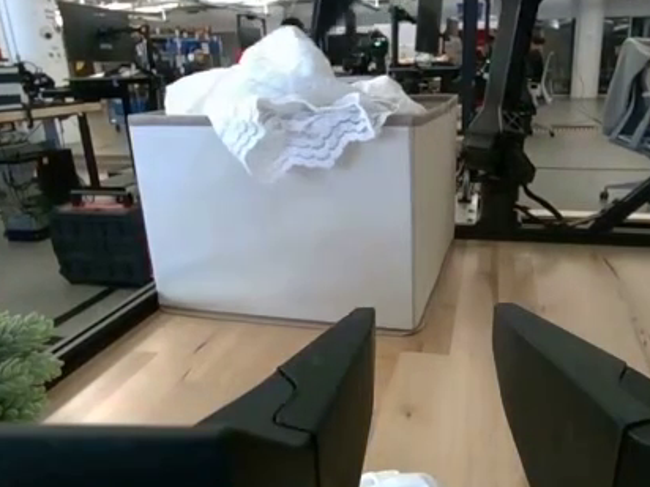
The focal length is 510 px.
**Question:** Would you say the spot at pixel (x=52, y=281) or the spot at pixel (x=339, y=293) is farther from the camera? Reply in plain English.
**Answer:** Of the two, the spot at pixel (x=52, y=281) and the spot at pixel (x=339, y=293), the farther is the spot at pixel (x=52, y=281).

**Question:** Would you say the spot at pixel (x=409, y=70) or the spot at pixel (x=587, y=27) is farther from the camera? Reply in plain English.
**Answer:** Of the two, the spot at pixel (x=409, y=70) and the spot at pixel (x=587, y=27), the farther is the spot at pixel (x=587, y=27).

**Question:** Would you say the spot at pixel (x=344, y=479) or the spot at pixel (x=84, y=229) is farther from the camera? Reply in plain English.
**Answer:** Of the two, the spot at pixel (x=344, y=479) and the spot at pixel (x=84, y=229), the farther is the spot at pixel (x=84, y=229).

**Question:** Is it more than 85 centimeters from the camera to the spot at pixel (x=642, y=284)?
**Answer:** No

